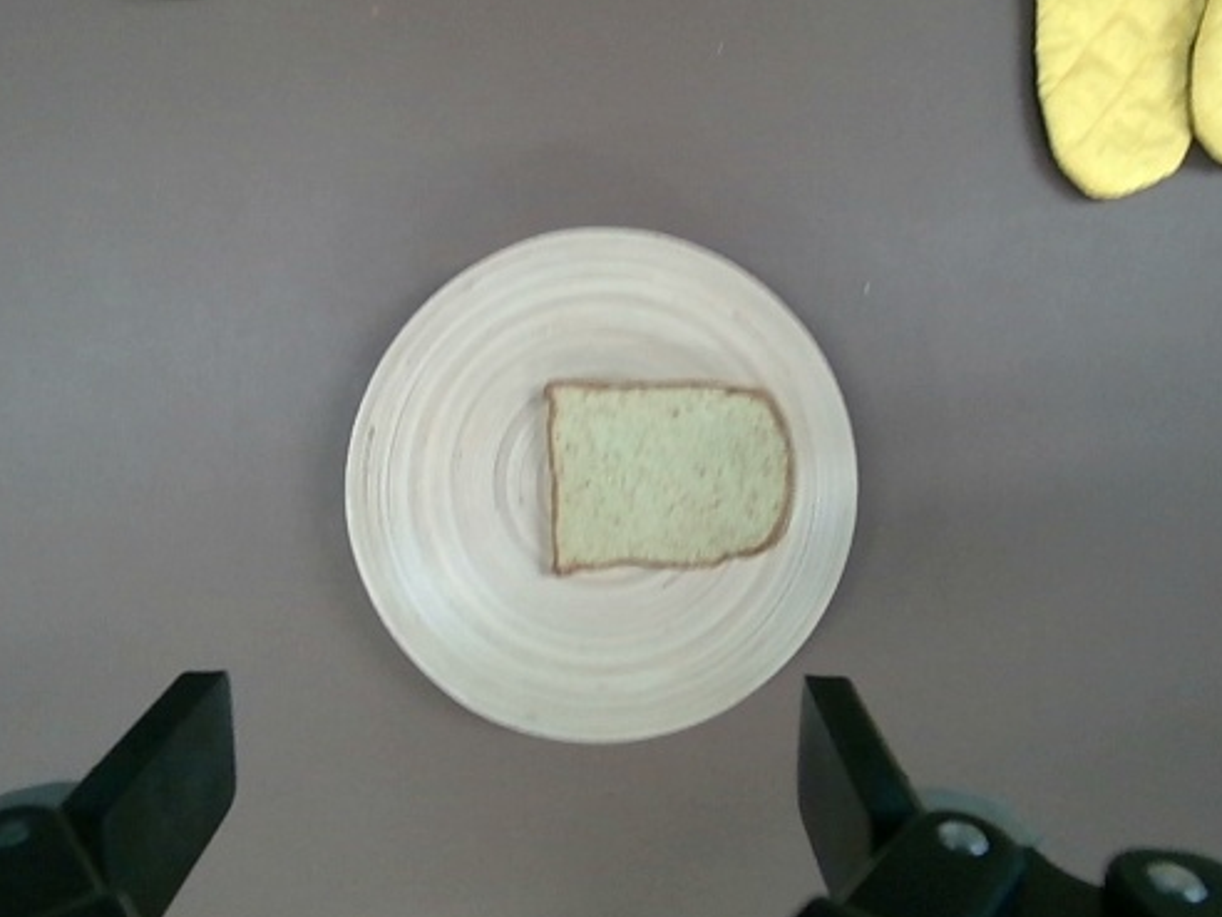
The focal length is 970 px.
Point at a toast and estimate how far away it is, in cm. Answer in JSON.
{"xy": [666, 478], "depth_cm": 57.9}
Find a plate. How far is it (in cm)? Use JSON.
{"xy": [445, 508], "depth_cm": 58.7}
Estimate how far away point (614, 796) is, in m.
0.608
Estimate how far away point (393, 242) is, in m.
0.606
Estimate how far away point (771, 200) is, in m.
0.616
